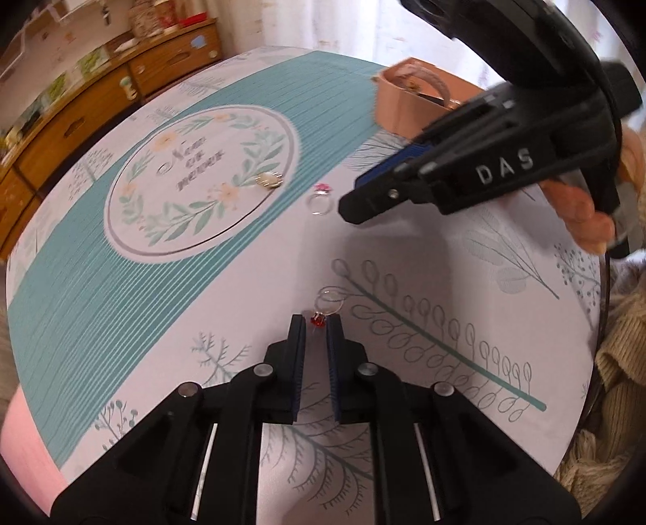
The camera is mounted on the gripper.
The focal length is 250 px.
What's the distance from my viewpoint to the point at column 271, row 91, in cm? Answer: About 25.8 centimeters.
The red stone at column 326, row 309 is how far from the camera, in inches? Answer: It's 5.3 inches away.
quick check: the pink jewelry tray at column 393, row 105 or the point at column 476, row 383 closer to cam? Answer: The point at column 476, row 383 is in front.
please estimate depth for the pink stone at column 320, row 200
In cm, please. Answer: I'd say 17.1 centimeters.
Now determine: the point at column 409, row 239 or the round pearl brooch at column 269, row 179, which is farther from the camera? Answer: It would be the round pearl brooch at column 269, row 179.
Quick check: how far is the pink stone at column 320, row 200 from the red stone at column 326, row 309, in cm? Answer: Close to 7.7 centimeters.
